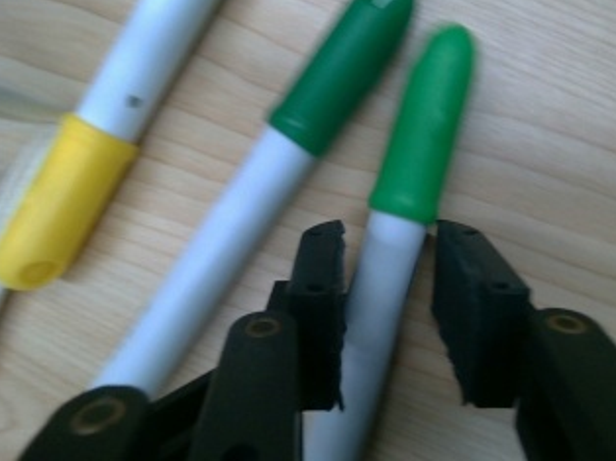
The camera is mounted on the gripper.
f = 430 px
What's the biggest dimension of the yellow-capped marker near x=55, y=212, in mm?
About 46 mm, I think.

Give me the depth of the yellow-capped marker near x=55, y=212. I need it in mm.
Roughly 106 mm.

